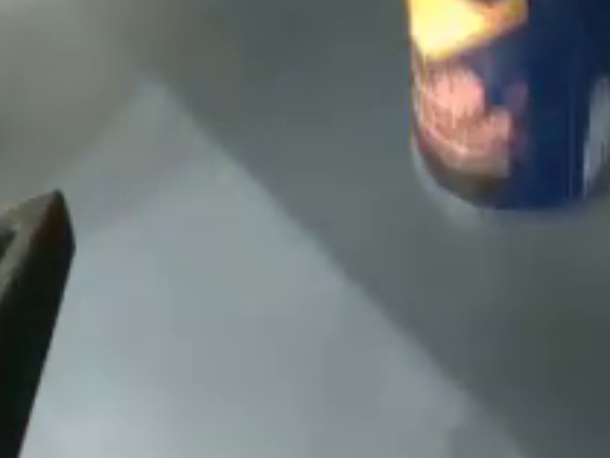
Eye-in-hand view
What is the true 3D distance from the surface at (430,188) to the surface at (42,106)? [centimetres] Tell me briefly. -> I'd say 15.1 centimeters.
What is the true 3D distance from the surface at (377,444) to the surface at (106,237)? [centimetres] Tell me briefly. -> I'd say 11.9 centimeters.
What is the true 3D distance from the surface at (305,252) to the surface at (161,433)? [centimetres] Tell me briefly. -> I'd say 7.2 centimeters.
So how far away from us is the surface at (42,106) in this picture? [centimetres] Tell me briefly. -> Close to 36.3 centimeters.
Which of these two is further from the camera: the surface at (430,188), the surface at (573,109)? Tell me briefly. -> That would be the surface at (430,188).
